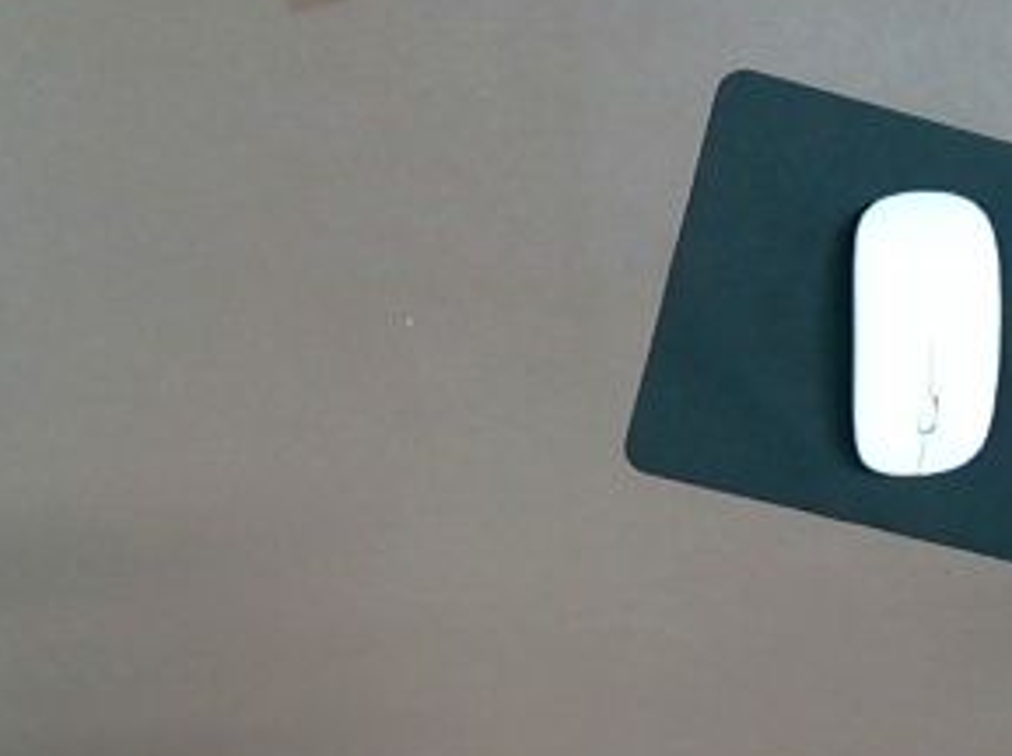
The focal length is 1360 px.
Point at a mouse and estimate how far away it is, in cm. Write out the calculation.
Location: (926, 250)
Endpoints: (926, 190), (926, 474)
Apparent size = 474 − 190 = 284 px
Real size ≈ 11.3 cm
Distance from the camera = focal length × real size / apparent size = 1360 × 11.3 / 284 = 54.1 cm
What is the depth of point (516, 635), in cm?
57.2
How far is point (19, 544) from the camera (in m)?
0.552
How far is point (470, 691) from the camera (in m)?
0.576
